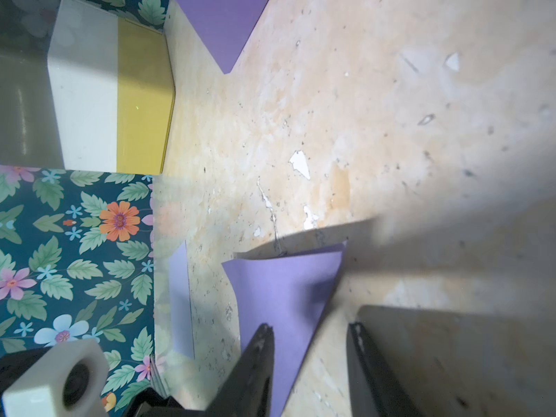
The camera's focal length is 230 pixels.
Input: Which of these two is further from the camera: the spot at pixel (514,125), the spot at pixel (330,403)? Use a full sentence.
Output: Between the spot at pixel (514,125) and the spot at pixel (330,403), the object deeper in the scene is the spot at pixel (330,403).
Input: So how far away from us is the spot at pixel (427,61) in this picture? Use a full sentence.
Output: The photo places the spot at pixel (427,61) at a depth of 2.8 in.
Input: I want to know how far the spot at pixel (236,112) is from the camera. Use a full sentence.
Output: The depth of the spot at pixel (236,112) is 7.9 in.
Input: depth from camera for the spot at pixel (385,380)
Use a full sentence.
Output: From the viewpoint of this photo, the spot at pixel (385,380) is 2.5 in away.
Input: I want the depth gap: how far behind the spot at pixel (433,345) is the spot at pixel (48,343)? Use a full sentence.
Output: The extra depth of the spot at pixel (48,343) over the spot at pixel (433,345) is 21.5 in.
